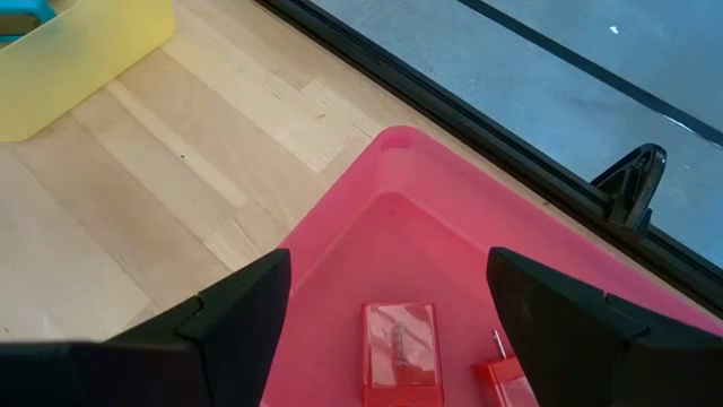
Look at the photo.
Looking at this image, which object is closer to the gripper's fingertips: the small red block near (402, 371) or the yellow tray near (73, 54)? The small red block
To get to the small red block near (402, 371), which way along the depth axis does the digital display move, closer to the camera or farther from it? Closer
Image-frame direction for moving the digital display into line with the gripper: left or right? Right
